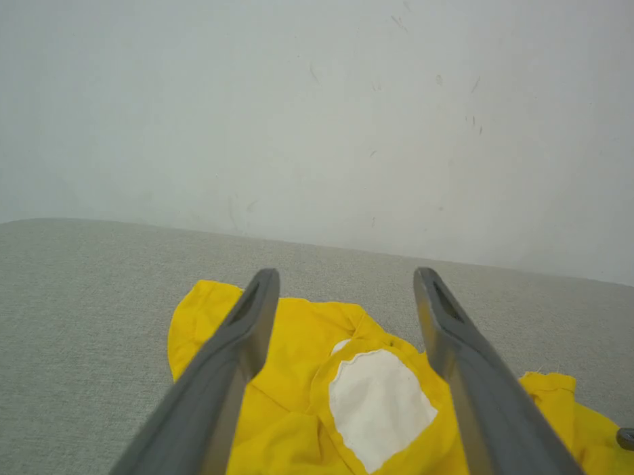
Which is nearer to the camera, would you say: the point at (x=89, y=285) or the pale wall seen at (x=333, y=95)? The point at (x=89, y=285)
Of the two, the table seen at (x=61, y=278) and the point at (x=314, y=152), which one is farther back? The point at (x=314, y=152)
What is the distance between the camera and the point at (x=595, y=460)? 187 mm
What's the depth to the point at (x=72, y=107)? 551 mm
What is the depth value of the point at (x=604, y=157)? 573 mm
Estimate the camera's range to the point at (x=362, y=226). 642 mm
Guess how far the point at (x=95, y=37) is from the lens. 507 mm
